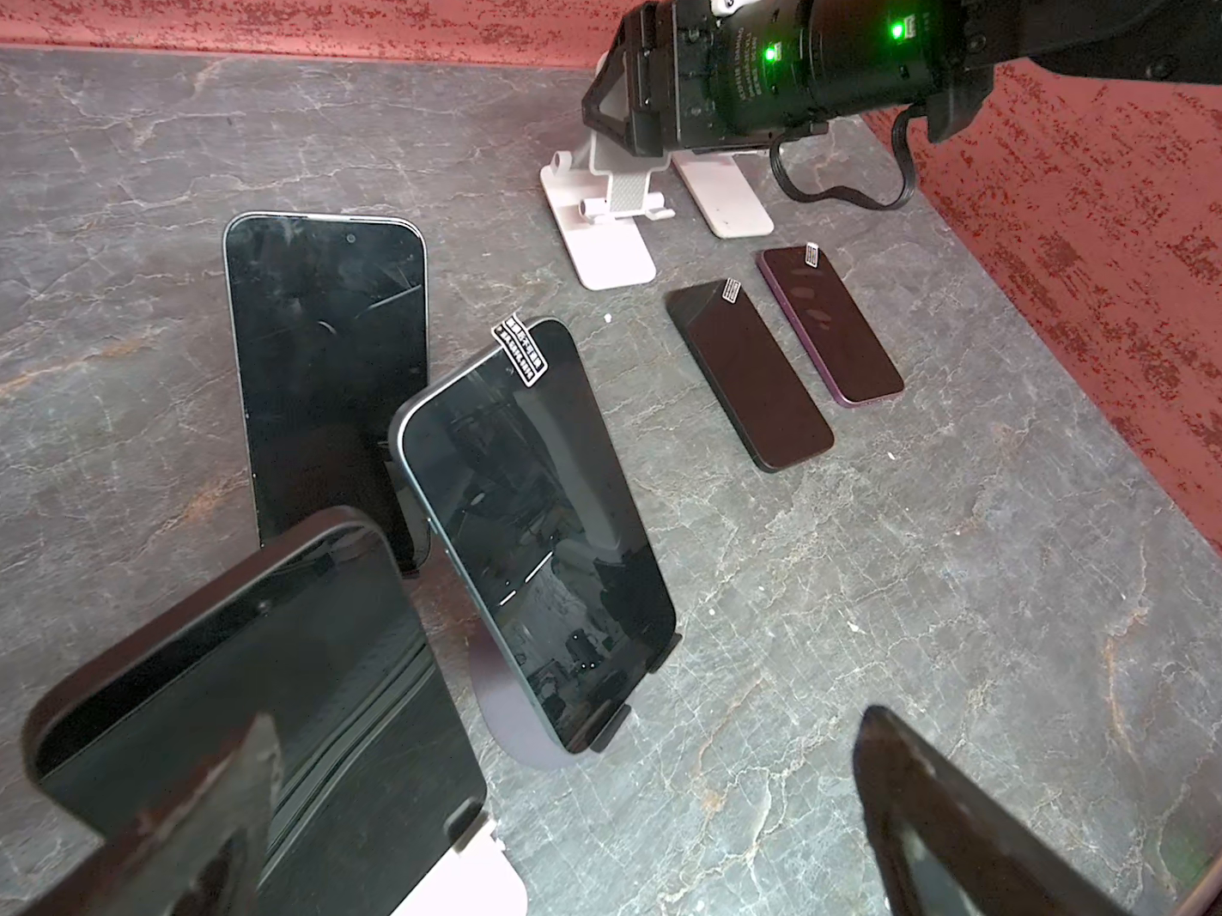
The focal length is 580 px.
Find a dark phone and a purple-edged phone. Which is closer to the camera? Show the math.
Dark phone: pixel (748, 374), depth ≈ 42.7 cm
Purple-edged phone: pixel (829, 320), depth ≈ 48.0 cm
Compare the depths: 42.7 < 48.0
Answer: dark phone
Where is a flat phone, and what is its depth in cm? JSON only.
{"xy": [321, 357], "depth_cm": 22.7}
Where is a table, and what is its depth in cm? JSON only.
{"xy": [16, 258], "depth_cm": 32.4}
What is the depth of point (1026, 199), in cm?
61.4
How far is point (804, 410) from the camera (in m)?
0.423
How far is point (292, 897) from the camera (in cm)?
16.1
